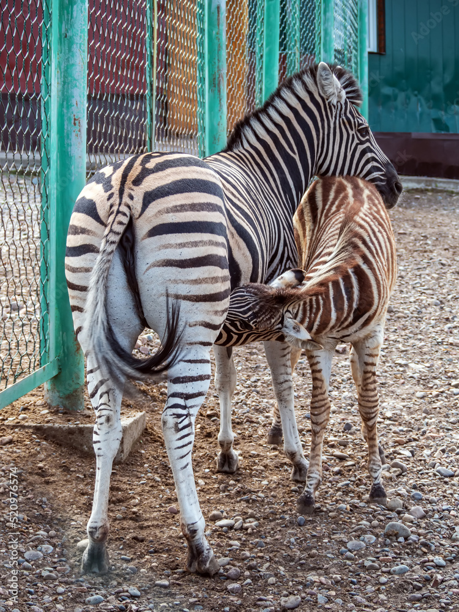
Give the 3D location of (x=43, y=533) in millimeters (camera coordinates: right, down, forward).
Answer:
(-924, 1127, 3148)

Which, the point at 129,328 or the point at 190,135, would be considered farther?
the point at 190,135

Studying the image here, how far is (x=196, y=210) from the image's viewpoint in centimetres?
280

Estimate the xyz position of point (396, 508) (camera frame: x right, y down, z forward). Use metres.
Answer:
(0.98, 1.19, 3.73)

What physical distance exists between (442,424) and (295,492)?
155 cm

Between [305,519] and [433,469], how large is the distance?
3.72 feet

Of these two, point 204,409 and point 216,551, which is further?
point 204,409

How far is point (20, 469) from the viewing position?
3.56 meters

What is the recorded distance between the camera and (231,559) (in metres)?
3.19

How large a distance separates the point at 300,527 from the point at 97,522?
1206 mm

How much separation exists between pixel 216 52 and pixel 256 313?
3.19m

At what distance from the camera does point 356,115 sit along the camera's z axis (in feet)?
14.9

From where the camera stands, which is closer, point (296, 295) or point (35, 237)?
point (296, 295)

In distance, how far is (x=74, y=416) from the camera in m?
4.09

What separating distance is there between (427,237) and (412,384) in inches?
196

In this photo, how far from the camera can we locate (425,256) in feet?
30.1

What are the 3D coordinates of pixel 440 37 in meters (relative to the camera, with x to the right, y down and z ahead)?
(4.71, -6.01, 14.18)

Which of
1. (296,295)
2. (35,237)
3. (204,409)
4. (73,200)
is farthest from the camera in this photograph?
(35,237)

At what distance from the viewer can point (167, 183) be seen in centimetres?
281

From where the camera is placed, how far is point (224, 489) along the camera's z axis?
3.93 m

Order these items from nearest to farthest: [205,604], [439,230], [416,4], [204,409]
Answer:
[205,604] → [204,409] → [439,230] → [416,4]

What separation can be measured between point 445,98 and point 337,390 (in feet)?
36.2

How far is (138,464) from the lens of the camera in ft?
13.2
